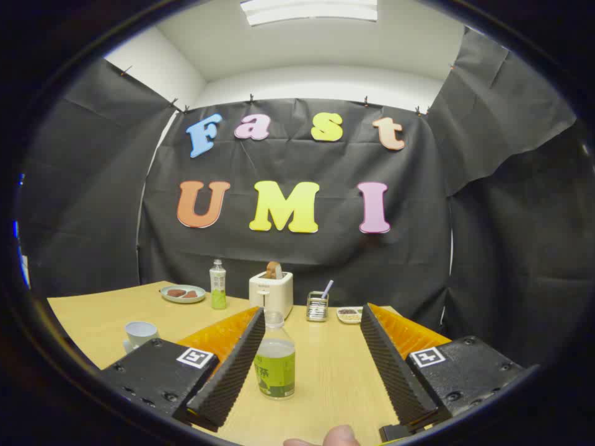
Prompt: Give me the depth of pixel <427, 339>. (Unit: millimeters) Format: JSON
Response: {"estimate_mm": 72}

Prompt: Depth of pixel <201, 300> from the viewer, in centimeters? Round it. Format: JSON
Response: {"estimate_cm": 71}

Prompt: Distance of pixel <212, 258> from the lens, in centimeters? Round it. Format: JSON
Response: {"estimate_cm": 92}

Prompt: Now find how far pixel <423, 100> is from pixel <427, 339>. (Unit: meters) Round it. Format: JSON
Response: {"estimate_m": 1.80}

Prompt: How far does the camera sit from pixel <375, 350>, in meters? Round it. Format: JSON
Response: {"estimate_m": 0.09}

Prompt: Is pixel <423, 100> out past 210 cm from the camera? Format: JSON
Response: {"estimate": false}

